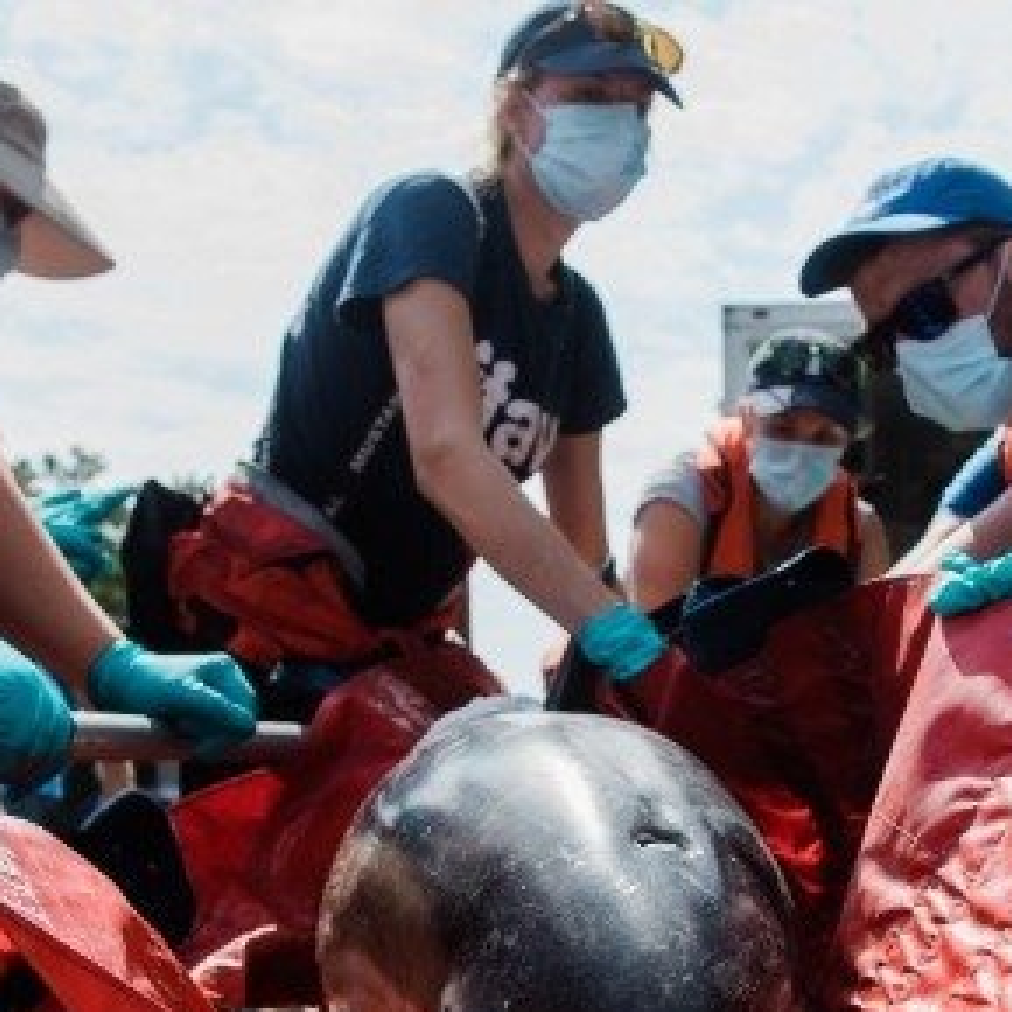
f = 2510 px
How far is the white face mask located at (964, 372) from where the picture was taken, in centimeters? 228.4 cm.
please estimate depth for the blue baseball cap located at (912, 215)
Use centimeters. 227.8 cm.
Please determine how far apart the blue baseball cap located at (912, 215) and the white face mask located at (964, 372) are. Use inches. 5.9 in.
